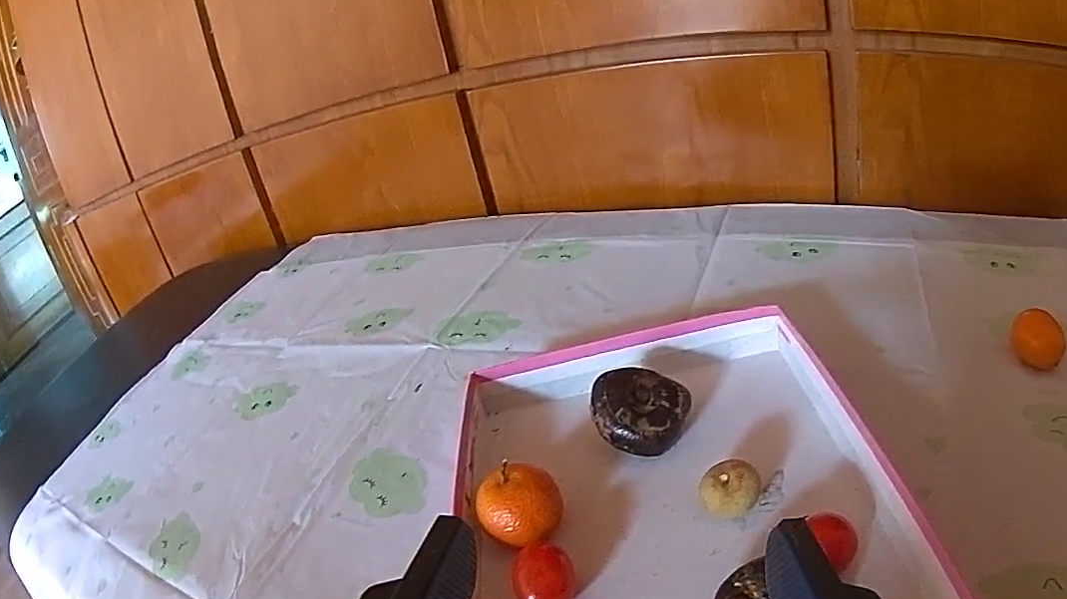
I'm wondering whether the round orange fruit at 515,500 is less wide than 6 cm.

Yes.

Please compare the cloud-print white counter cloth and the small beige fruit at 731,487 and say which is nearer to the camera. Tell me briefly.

The small beige fruit is in front.

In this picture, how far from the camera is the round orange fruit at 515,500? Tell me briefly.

Looks like 26.0 cm.

